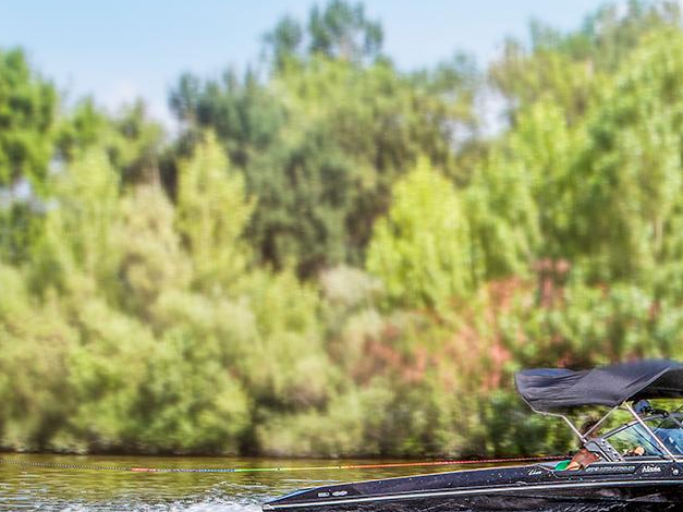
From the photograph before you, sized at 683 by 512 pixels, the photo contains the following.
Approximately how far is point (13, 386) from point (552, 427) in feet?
54.7

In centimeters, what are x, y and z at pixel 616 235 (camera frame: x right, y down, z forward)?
(762, -55, 5235)

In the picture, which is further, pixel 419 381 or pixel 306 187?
pixel 306 187

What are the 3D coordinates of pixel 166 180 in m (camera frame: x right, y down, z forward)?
(-7.42, -3.21, 78.16)

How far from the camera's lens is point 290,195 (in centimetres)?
7799

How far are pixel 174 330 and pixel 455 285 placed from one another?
8.36m

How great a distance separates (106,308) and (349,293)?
7740mm

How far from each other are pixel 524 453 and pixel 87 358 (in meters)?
13.3

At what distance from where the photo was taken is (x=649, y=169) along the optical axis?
5222 centimetres

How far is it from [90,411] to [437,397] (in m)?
10.4

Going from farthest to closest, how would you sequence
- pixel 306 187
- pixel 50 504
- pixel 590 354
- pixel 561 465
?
pixel 306 187 → pixel 590 354 → pixel 50 504 → pixel 561 465

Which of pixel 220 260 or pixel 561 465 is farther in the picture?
pixel 220 260

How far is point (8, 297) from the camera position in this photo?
2281 inches

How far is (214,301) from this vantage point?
187 ft

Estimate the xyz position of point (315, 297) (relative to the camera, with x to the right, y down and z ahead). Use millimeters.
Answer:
(-804, 1287, 56876)

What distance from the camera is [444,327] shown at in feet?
175

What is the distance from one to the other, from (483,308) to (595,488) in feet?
93.8

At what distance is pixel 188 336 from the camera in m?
54.3

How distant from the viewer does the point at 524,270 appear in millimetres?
53542

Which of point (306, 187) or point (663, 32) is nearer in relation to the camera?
point (663, 32)

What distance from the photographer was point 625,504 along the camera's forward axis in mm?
24873

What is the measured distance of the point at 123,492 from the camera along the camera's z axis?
36.0 m

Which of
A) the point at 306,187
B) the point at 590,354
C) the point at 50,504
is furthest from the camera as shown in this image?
the point at 306,187
